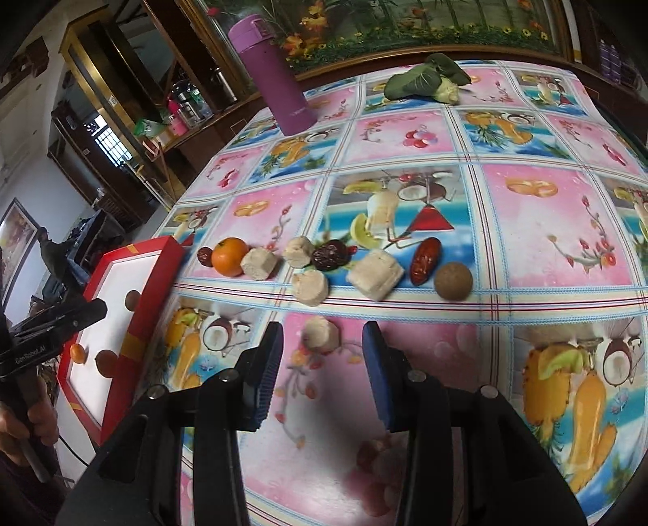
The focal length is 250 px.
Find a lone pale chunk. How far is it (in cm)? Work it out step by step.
Pixel: (320, 333)
Edges: (303, 326), (339, 346)
Span in the image = √((339 - 303)² + (346 - 326)²) = 41 px
Actual span ≈ 2.4 cm
Depth = focal length × actual span / span in the image = 250 × 2.4 / 41 = 14.6 cm
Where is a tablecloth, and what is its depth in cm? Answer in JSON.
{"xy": [526, 226], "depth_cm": 13.2}
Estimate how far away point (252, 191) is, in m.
0.303
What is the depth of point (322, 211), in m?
0.224
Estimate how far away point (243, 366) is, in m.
0.084
